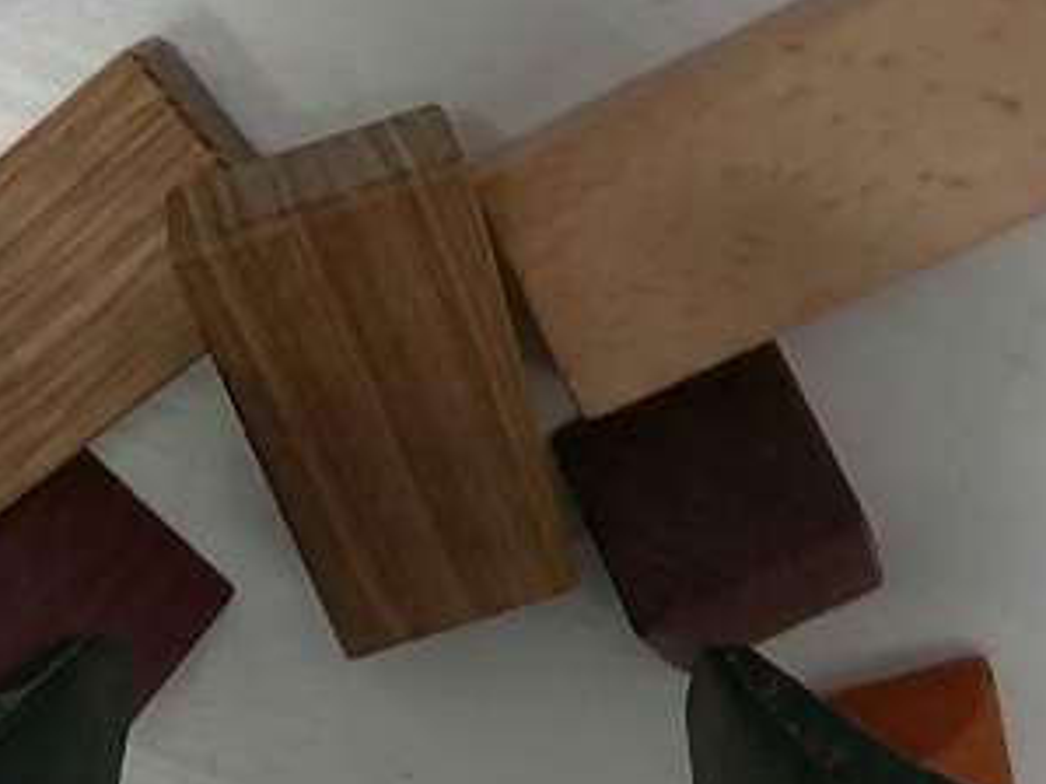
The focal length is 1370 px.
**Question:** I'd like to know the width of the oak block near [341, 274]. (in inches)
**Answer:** My estimate is 1.2 in.

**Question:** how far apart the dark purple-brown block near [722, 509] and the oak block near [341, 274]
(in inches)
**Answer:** That's roughly 2.2 in.

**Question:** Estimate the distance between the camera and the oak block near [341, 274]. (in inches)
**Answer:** 5.3 in.

